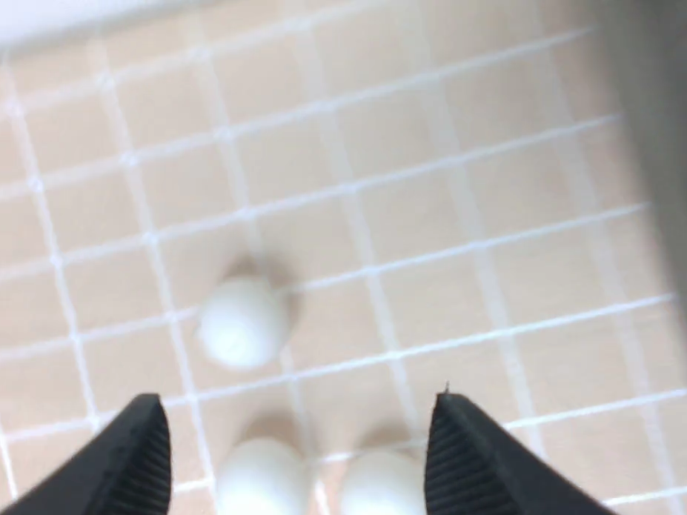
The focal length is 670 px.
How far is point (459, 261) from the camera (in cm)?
28.7
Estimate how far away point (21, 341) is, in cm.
31.3
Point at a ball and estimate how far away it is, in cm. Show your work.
Location: (263, 480)
Opposite edges: (216, 485), (310, 485)
Size in the image = 310 - 216 = 94 px
Physical size ≈ 3.8 cm
Distance from the camera = focal length · physical size / size in the image = 670 · 3.8 / 94 = 27.1 cm
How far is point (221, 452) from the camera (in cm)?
29.8
